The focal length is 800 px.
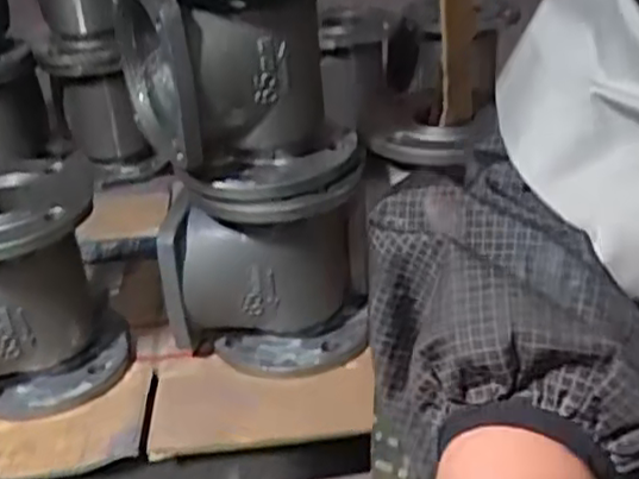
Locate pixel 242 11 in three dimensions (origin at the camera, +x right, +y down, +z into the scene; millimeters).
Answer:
(-59, -173, 601)

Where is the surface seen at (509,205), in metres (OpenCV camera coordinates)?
(0.063, -0.011, 0.267)

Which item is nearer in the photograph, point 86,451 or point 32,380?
point 86,451

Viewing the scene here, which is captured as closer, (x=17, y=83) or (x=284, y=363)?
(x=284, y=363)

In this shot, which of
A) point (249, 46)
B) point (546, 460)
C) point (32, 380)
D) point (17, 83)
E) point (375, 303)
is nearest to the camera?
point (546, 460)

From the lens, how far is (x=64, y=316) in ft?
2.47

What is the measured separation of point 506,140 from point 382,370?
0.09 meters

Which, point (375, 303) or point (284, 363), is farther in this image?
point (284, 363)

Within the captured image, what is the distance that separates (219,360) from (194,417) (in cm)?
9.9

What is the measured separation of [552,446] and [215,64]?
492mm

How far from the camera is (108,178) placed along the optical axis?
120.4 centimetres

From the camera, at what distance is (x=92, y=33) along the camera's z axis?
1.03 meters

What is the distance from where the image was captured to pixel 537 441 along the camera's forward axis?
0.22 meters

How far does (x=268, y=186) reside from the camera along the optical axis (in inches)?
27.49

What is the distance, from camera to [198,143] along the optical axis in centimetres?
67.7

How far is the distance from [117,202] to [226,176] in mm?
457

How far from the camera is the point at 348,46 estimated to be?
105.9cm

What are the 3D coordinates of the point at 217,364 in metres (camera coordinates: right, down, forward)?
(-0.105, 0.128, 0.811)

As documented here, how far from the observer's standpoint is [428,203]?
0.28 meters

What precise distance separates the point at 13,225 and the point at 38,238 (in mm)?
23

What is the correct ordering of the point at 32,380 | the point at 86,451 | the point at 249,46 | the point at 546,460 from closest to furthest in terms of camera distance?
the point at 546,460 → the point at 249,46 → the point at 86,451 → the point at 32,380

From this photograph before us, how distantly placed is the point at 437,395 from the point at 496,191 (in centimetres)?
7.3

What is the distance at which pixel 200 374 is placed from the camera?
2.617ft
